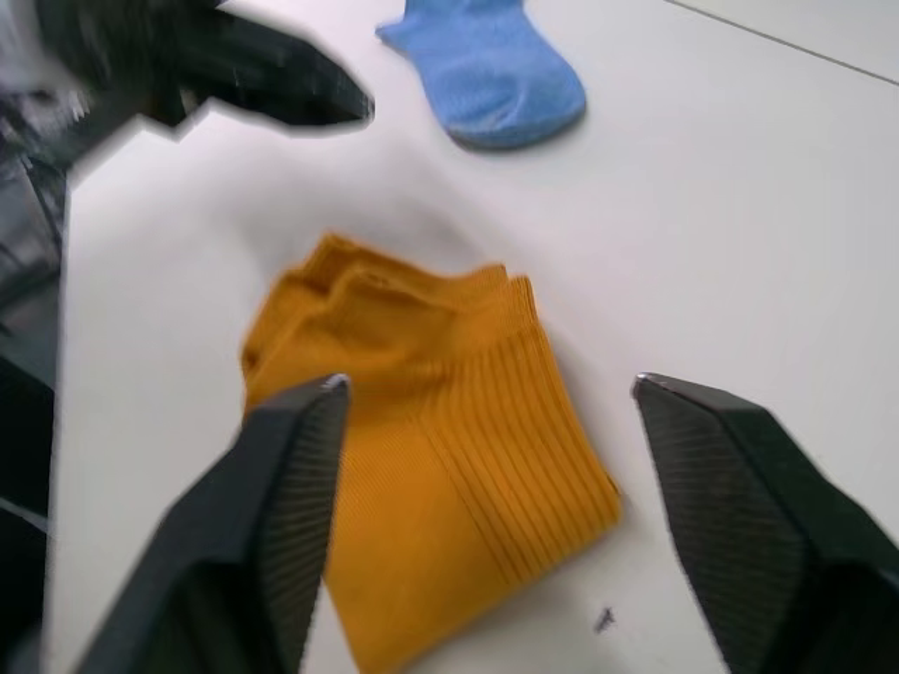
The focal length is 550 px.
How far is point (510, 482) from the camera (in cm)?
15.4
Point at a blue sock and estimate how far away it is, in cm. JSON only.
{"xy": [500, 90], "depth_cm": 29.2}
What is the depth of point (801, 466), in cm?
6.7
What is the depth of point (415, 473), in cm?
16.3
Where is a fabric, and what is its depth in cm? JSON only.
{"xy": [475, 485], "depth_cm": 15.5}
